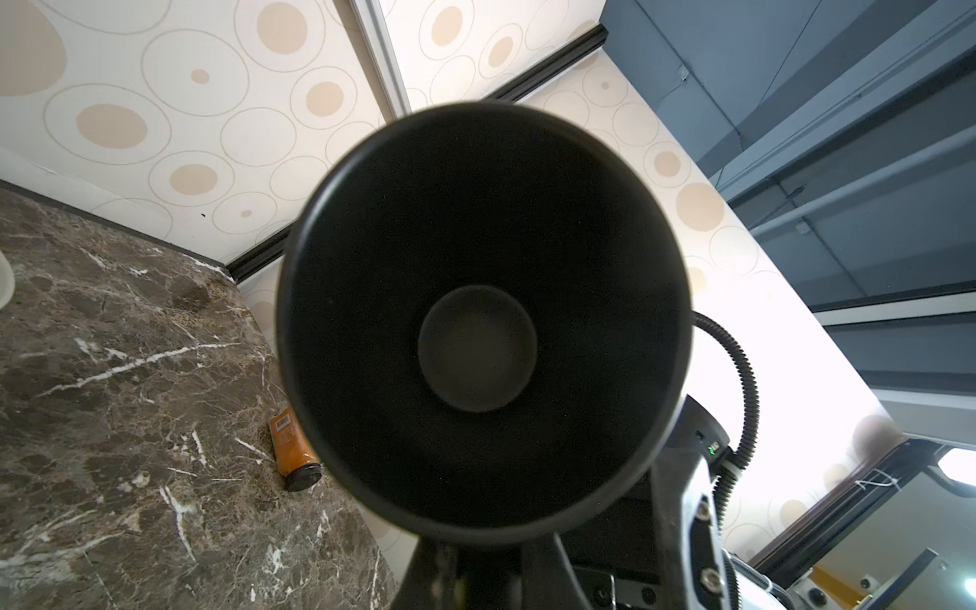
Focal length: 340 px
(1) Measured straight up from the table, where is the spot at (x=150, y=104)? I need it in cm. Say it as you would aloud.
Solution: Fourteen centimetres.
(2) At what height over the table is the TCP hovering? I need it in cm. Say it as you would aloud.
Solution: Twenty-nine centimetres.
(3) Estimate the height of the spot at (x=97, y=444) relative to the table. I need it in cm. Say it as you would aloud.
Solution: Zero centimetres.
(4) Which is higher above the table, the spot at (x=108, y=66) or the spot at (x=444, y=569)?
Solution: The spot at (x=444, y=569).
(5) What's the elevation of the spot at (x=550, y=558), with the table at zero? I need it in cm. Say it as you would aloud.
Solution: Thirty centimetres.
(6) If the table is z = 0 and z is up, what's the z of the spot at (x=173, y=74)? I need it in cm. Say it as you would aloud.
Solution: Nineteen centimetres.
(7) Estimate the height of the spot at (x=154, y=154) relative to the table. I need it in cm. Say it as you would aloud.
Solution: Nine centimetres.
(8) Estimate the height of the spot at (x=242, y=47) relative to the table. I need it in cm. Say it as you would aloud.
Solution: Twenty-six centimetres.
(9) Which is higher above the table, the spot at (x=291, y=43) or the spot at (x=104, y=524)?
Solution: The spot at (x=291, y=43).
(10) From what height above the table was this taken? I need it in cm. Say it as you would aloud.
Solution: Thirty-one centimetres.
